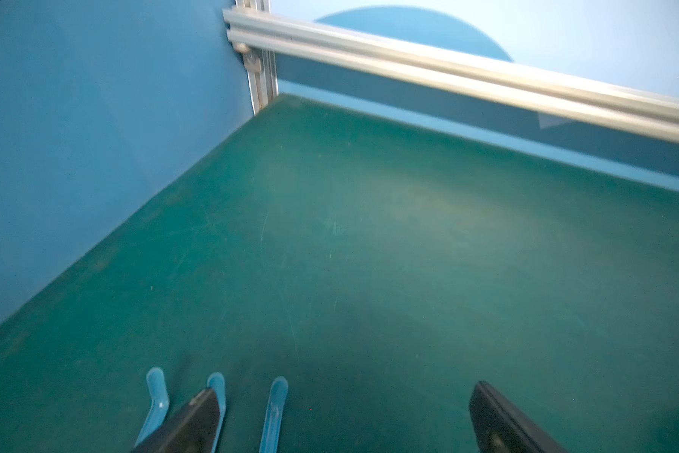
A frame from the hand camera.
Query: Please tell me the depth of the metal rail located at (x=610, y=106) as seen from the camera. I need it in cm. Round it. Don't use digits.
Result: twenty-nine centimetres
Query: How far do I need to slide sideways to line up with the metal rail located at (x=610, y=106) in cm? Round it. Don't use digits.
Result: right thirty-one centimetres
Query: Estimate the vertical offset, in the tool frame, from the end-effector axis to the metal rail located at (x=610, y=106). I need it in cm. Round it. Don't use digits.
Result: up eight centimetres
